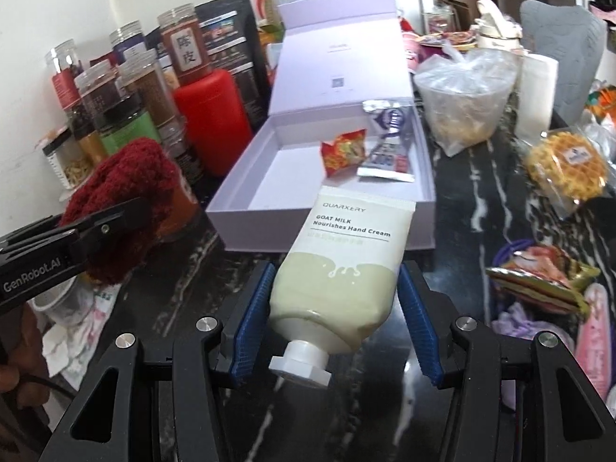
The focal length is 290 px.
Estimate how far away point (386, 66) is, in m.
0.42
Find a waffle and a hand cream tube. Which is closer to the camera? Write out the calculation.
Waffle: at (566, 162), depth ≈ 23.5 cm
Hand cream tube: at (333, 292), depth ≈ 10.3 cm
Depths: 10.3 < 23.5
Closer to the camera: hand cream tube
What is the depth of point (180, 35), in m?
0.32
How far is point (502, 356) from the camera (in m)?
0.06
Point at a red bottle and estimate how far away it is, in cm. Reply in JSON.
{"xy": [218, 128], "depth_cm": 38.8}
